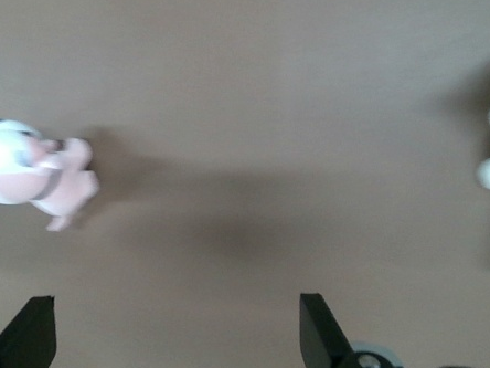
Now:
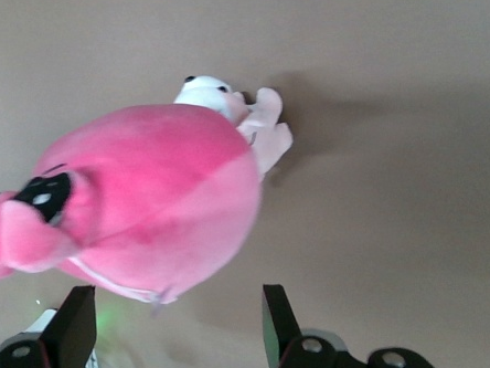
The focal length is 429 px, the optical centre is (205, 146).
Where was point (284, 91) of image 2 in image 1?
[94, 142]
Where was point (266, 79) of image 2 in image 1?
[79, 130]
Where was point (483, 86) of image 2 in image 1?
[242, 151]
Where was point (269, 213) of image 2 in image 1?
[74, 256]
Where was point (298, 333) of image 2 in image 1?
on the gripper
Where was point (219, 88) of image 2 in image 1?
[21, 132]
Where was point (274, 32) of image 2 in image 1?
[87, 90]
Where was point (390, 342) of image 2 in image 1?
out of view
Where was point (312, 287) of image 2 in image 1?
[109, 328]
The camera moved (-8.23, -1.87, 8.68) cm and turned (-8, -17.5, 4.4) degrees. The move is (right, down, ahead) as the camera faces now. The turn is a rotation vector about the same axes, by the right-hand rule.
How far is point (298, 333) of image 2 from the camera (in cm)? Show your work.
Same point in image 1: it moves with the camera, so can't triangulate
Estimated depth ≈ 12.1 cm
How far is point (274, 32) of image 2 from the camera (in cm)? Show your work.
Same point in image 1: (87, 90)
Lens distortion: small
With the camera's turn undone = (87, 90) rotated by (8, 17.5, -4.4) degrees = (213, 35)
Disparity in x = 213 − 274 = -61 px
Pixels from centre = 213 − 205 = 8 px
Depth = (focal length × move right − pixels from centre × move ahead) / disparity = (429 × (-8.23) − 8 × 8.68) / (-61) = (-3530.67 − 69.44) / (-61) = -3600.11 / (-61) = 59.0 cm
